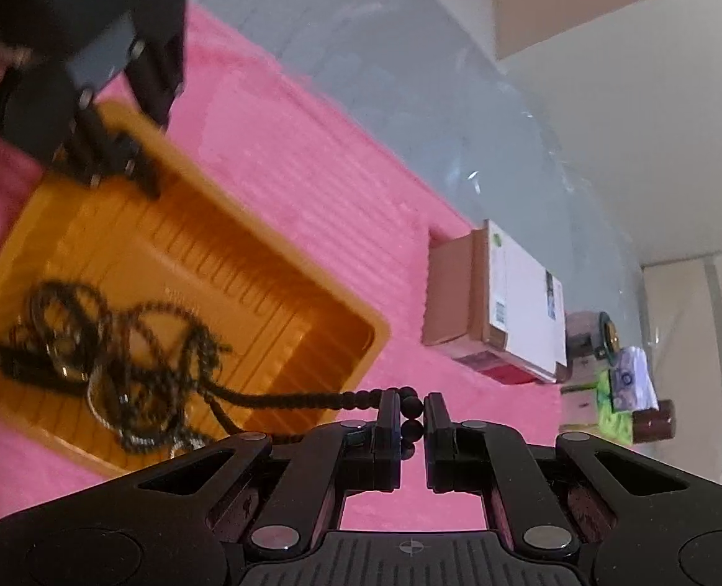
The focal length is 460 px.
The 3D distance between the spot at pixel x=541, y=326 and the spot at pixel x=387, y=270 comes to 0.233 m.
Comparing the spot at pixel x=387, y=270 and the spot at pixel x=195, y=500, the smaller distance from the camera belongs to the spot at pixel x=195, y=500.
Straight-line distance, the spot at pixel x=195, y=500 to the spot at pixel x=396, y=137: 0.613 m.
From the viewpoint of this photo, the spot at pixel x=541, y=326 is 0.594 m away.
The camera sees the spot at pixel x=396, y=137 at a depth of 0.621 m.
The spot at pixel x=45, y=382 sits 0.247 m from the camera.
